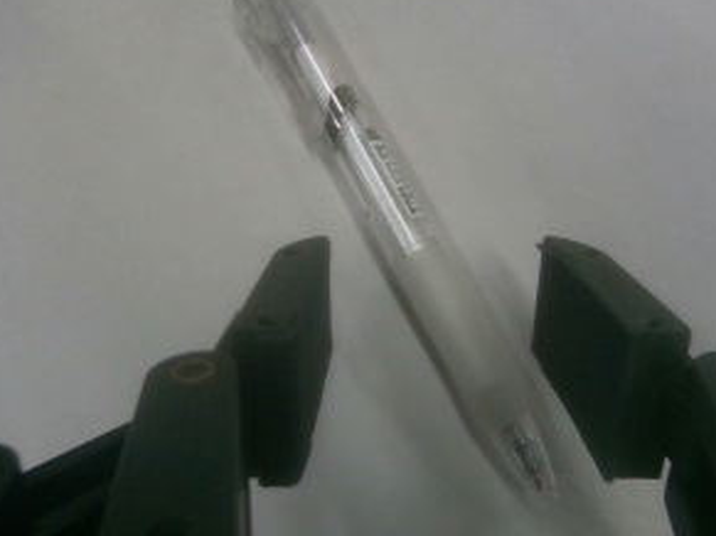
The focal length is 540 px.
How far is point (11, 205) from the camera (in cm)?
13.0
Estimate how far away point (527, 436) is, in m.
0.10
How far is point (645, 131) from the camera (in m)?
0.13
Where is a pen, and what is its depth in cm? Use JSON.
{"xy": [284, 30], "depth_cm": 13.9}
